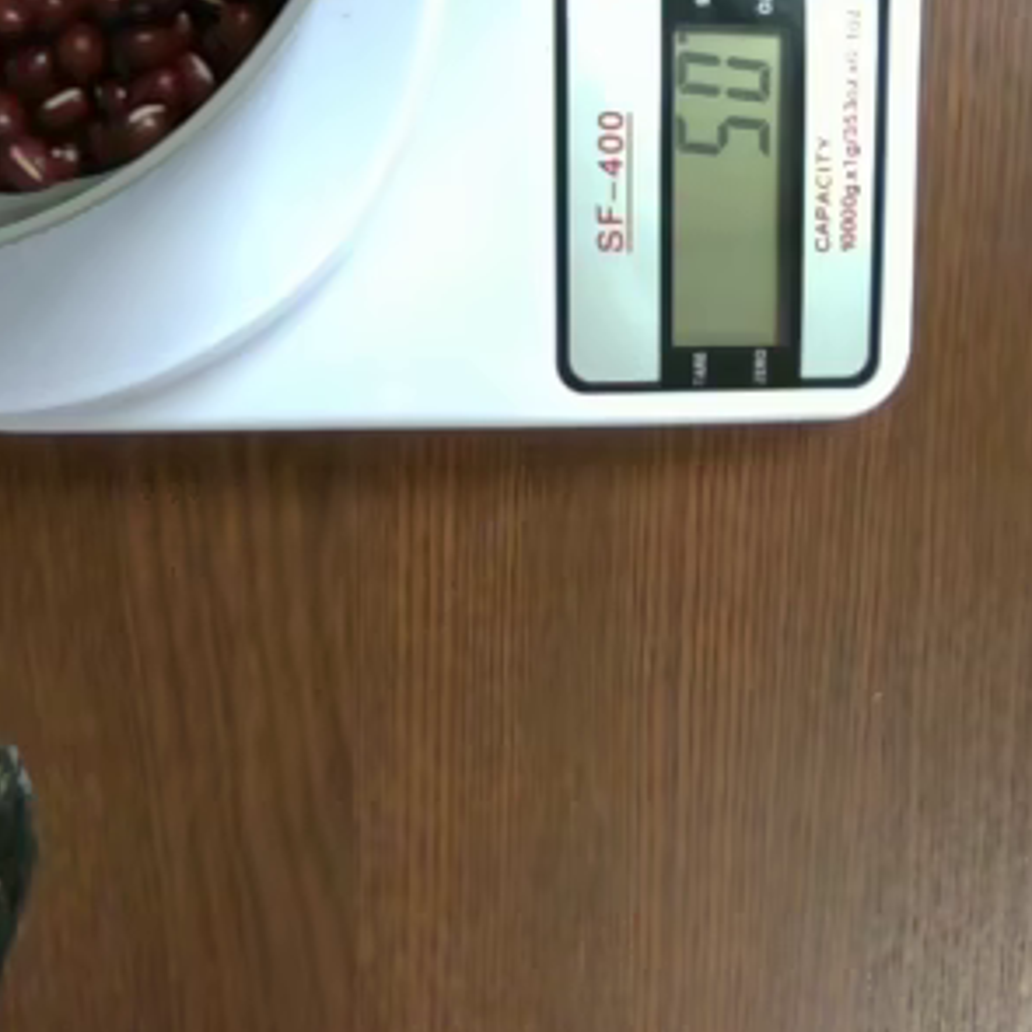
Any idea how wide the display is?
1.9 centimetres

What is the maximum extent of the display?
5.2 centimetres

